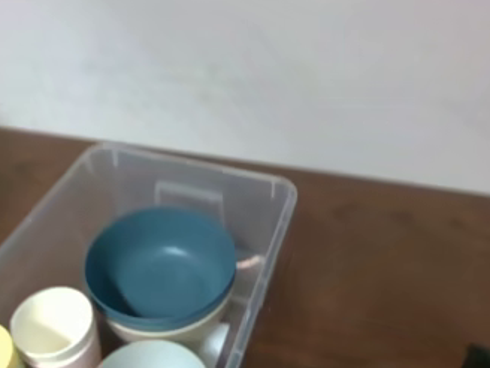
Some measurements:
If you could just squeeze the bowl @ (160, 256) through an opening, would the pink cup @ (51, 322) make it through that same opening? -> Yes
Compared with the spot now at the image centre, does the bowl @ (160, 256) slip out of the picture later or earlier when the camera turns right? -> Earlier
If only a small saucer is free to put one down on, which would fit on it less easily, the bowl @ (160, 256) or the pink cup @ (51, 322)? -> The bowl
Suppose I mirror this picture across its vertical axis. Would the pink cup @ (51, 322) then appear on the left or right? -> Right
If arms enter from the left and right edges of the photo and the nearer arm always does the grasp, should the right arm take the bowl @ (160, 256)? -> No
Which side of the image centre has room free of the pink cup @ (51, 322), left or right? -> Right
